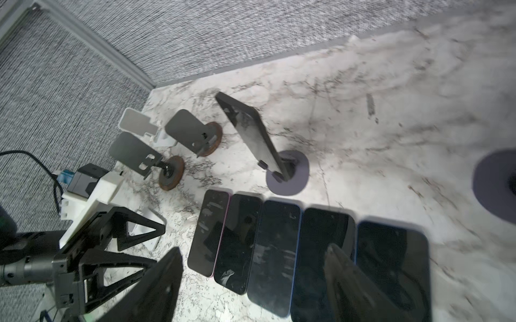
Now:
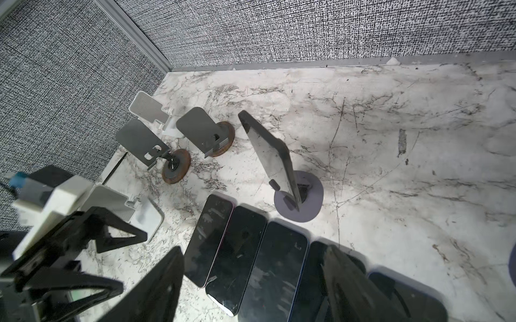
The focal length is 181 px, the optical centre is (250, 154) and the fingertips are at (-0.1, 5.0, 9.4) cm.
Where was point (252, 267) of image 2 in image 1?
[254, 246]
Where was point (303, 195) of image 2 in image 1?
[290, 169]
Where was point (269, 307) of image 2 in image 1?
[274, 277]
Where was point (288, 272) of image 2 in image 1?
[287, 241]
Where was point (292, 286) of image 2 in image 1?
[293, 253]
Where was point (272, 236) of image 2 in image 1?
[268, 214]
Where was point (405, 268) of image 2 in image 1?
[388, 212]
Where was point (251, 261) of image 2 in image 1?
[253, 240]
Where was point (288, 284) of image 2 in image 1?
[289, 252]
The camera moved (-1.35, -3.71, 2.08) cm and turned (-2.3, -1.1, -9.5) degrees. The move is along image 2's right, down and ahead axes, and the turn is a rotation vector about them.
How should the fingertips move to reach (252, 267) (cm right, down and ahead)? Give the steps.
Match in image 1: (254, 246)
Lens distortion: small
Without the rotation = (254, 246) rotated by (2.3, 1.1, 9.5) degrees = (243, 237)
Shift in y = 237 − 267 = -30 px
Pixels from centre = 237 − 154 = 83 px
Depth = (focal length × move down − pixels from centre × move ahead) / shift = (181 × (-3.71) − 83 × 2.08) / (-30) = (-671.51 − 172.64) / (-30) = -844.15 / (-30) = 28.1 cm
Right of the camera ≈ 0.3 cm
Down from the camera ≈ 16.6 cm
Offset = (right, down, depth) − fingertips = (0.3, 16.6, 28.1) − (-0.1, 5.0, 9.4) = (0.4, 11.6, 18.7) cm
Would closing now pinch that exact spot? no
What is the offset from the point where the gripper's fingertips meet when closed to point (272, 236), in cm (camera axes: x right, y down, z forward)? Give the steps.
Match in image 1: (268, 214)
Lens distortion: small
Without the rotation = (268, 214) rotated by (2.3, 1.1, 9.5) degrees = (262, 209)
Shift in y = 209 − 236 = -27 px
Pixels from centre = 209 − 154 = 55 px
Depth = (focal length × move down − pixels from centre × move ahead) / shift = (181 × (-3.71) − 55 × 2.08) / (-27) = (-671.51 − 114.4) / (-27) = -785.91 / (-27) = 29.1 cm
Right of the camera ≈ 3.5 cm
Down from the camera ≈ 12.5 cm
Offset = (right, down, depth) − fingertips = (3.5, 12.5, 29.1) − (-0.1, 5.0, 9.4) = (3.6, 7.5, 19.7) cm
Would closing now pinch that exact spot? no
